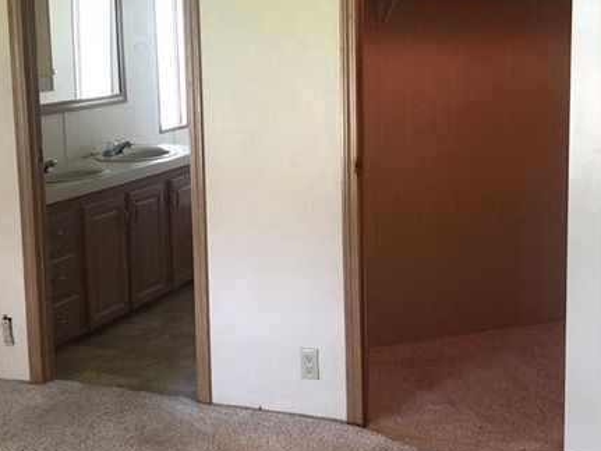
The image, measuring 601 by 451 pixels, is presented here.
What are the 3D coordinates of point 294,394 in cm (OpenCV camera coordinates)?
(-2, 63, 382)

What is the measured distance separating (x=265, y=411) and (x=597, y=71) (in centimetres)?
172

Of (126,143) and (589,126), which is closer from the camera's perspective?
(589,126)

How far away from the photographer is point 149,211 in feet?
17.5

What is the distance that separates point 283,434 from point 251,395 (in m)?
0.29

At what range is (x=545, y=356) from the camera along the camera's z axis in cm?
455

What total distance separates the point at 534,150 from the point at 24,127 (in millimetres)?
2372

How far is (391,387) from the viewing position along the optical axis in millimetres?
4177

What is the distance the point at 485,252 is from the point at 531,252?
0.83 ft

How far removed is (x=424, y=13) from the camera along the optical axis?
4.55 metres

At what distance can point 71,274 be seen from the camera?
472cm

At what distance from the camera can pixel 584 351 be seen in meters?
3.33

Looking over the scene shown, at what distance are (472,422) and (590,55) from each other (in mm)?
1435

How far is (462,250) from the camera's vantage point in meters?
4.81

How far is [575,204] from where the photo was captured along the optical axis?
326cm

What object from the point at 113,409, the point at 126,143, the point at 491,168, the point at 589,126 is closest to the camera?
the point at 589,126

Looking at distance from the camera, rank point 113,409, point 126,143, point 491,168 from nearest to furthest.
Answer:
point 113,409, point 491,168, point 126,143

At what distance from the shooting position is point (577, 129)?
3.23 metres

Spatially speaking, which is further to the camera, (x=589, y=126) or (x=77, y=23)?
(x=77, y=23)

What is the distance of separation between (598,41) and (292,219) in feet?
4.03

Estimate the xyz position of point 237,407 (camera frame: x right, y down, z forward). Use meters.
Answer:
(-0.24, 0.69, 3.91)

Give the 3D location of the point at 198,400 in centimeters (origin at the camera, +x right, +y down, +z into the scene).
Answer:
(-40, 68, 398)

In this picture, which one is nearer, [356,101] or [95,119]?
[356,101]
